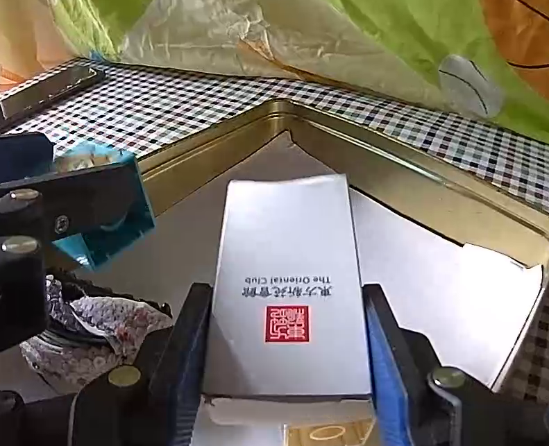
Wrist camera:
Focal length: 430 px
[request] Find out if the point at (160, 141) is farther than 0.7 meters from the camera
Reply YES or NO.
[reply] NO
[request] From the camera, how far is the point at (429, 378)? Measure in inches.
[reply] 3.1 inches
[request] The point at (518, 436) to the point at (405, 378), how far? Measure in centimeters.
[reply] 2.7 centimeters
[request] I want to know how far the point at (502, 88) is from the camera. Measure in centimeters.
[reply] 30.3 centimeters
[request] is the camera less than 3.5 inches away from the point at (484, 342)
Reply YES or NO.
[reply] NO
